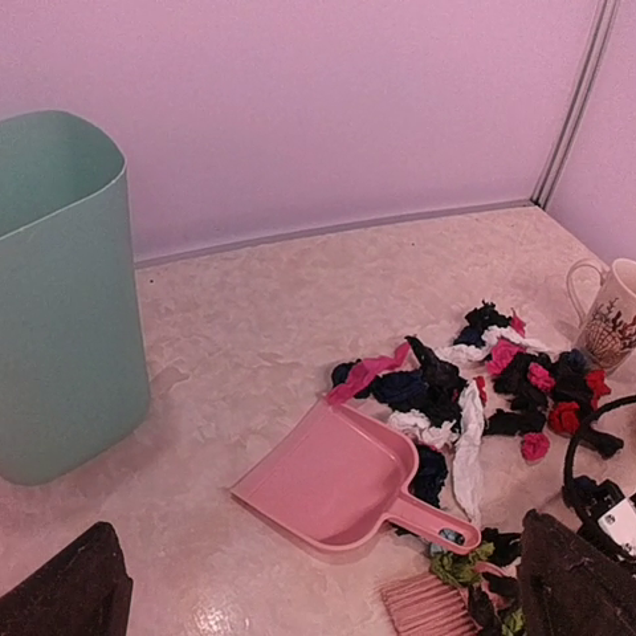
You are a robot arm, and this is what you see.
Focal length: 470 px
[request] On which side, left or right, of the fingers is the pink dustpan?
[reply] Right.
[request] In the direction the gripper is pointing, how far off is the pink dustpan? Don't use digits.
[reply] Twenty-four centimetres.
